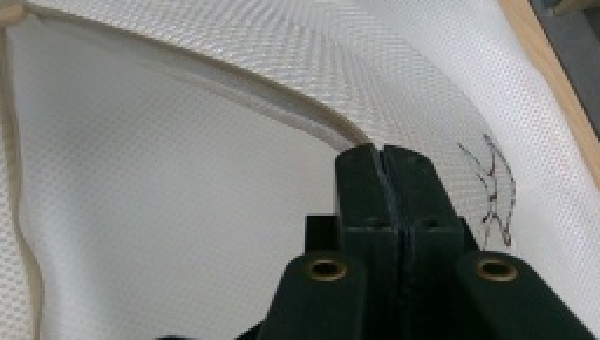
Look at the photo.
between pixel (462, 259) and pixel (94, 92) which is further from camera pixel (94, 92)
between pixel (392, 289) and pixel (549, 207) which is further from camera pixel (549, 207)
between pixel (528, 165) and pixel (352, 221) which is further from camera pixel (528, 165)
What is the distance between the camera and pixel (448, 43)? 39.2 centimeters
